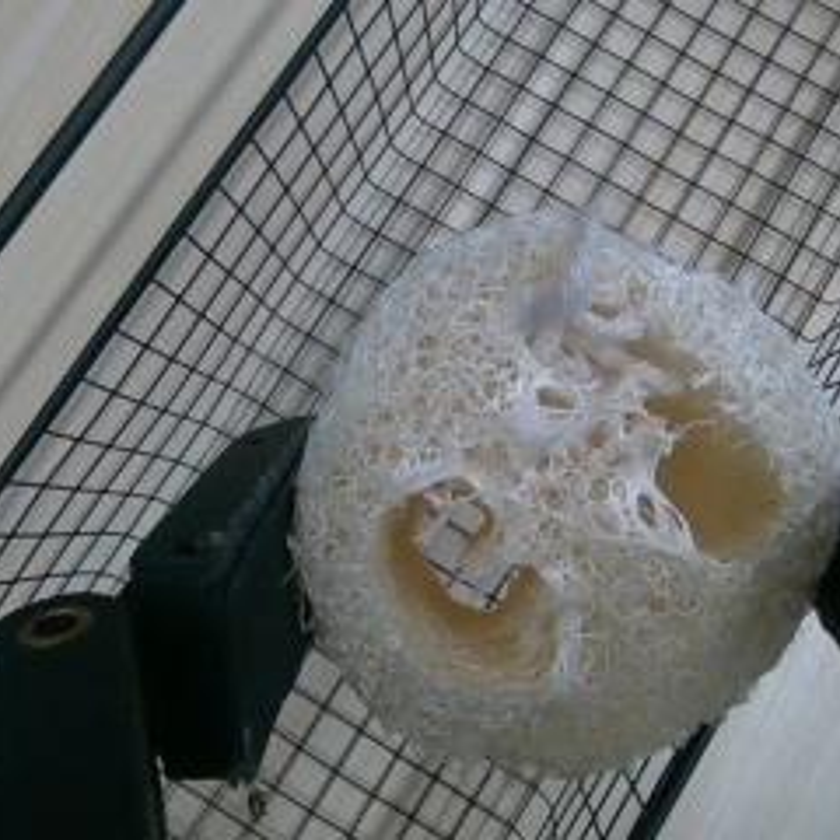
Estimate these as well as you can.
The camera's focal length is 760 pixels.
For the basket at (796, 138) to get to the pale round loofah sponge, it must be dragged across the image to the left.
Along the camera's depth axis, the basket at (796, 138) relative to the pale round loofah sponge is farther.
